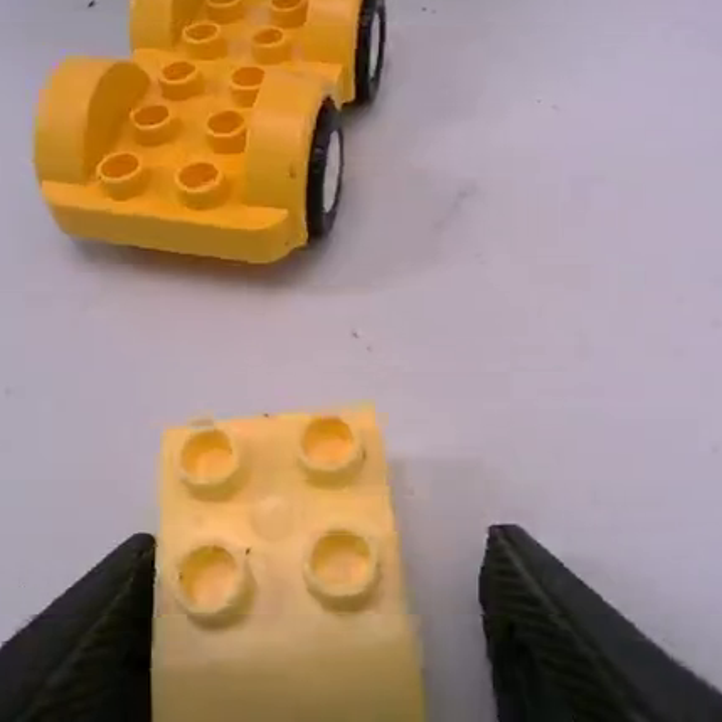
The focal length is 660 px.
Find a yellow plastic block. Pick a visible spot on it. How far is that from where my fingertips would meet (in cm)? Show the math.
Where the fingertips would meet: at (328, 568), depth: about 9.5 cm
Yellow plastic block: at (281, 621), depth: about 7.9 cm
Forward = object depth - fingertip depth = 7.9 - 9.5 = -1.6 cm
Right of the fingertips: about -0.6 cm
Down from the fingertips: about 0.1 cm
Straight-line distance = sqrt(forward^2 + right^2 + down^2) = sqrt((-1.6)^2 + (-0.6)^2 + 0.1^2) = 1.7 cm
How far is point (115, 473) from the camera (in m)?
0.12
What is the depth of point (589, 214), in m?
0.15
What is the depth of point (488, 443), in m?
0.12
